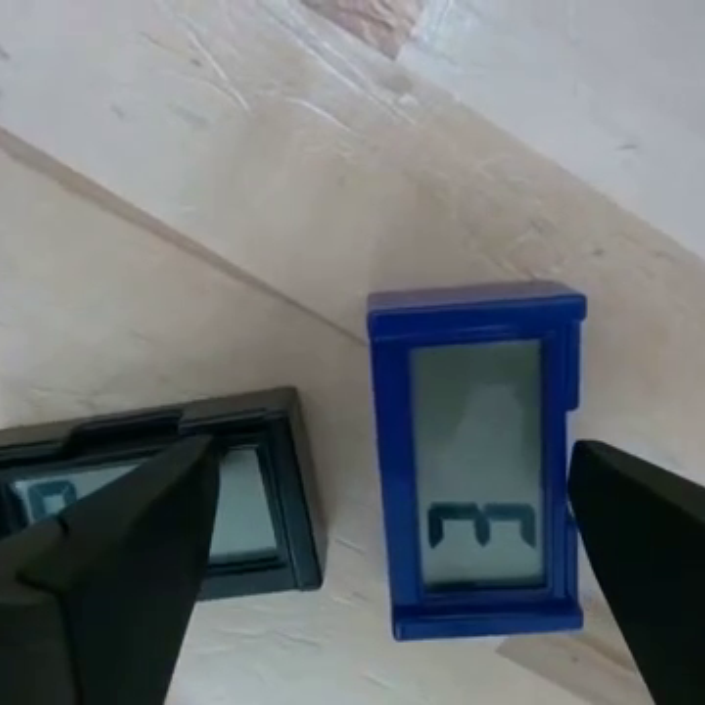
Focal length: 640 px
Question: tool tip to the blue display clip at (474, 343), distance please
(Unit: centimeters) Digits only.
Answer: 2.4

